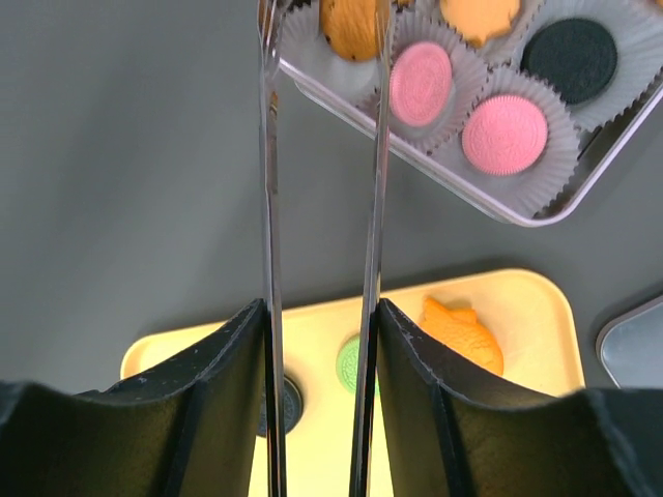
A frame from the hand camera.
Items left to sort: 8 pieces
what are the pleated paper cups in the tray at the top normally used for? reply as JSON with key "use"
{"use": "holding baked goods or sweets"}
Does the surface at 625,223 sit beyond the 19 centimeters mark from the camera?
yes
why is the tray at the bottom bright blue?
It's not blue, it's pale yellow.
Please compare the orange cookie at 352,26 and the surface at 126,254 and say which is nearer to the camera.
In the comparison between the orange cookie at 352,26 and the surface at 126,254, the closer to the camera is the orange cookie at 352,26.
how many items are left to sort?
There are 8 pieces left to sort.
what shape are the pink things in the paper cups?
They are round, flat discs.
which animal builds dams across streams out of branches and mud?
Beavers build dams out of branches and mud.
